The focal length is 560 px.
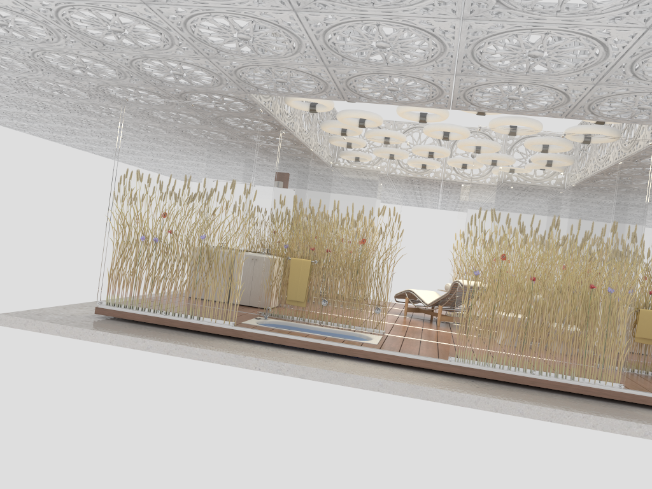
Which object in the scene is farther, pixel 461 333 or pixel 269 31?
pixel 461 333

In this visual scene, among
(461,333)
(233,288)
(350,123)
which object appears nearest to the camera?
(461,333)

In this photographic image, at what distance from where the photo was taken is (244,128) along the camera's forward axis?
6691 mm

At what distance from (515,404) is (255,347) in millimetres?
2823

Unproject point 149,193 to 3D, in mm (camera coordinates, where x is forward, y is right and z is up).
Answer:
(6900, -2151, 619)

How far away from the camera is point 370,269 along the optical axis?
7.63 meters

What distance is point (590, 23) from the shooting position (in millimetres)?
3763

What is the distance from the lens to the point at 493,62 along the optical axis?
15.5 ft

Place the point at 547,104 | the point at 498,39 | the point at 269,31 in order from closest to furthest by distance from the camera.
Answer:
the point at 498,39
the point at 269,31
the point at 547,104

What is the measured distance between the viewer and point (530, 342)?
6039 millimetres

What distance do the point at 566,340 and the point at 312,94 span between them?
389cm

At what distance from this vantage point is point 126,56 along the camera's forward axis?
5961 millimetres

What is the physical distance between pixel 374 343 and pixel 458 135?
3884 millimetres

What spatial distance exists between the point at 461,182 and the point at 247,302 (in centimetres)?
604

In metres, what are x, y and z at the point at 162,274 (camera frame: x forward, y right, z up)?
(6.84, -1.98, -0.36)

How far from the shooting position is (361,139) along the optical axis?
7.69 meters

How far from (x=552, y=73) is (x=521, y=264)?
2.10 meters

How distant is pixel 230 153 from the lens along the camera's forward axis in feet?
22.0

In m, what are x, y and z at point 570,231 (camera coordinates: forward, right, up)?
(5.99, 2.59, 0.14)

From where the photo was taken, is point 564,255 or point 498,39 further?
point 564,255

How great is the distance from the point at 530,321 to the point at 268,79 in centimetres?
384

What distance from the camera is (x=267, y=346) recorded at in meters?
6.58

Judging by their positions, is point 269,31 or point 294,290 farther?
point 294,290
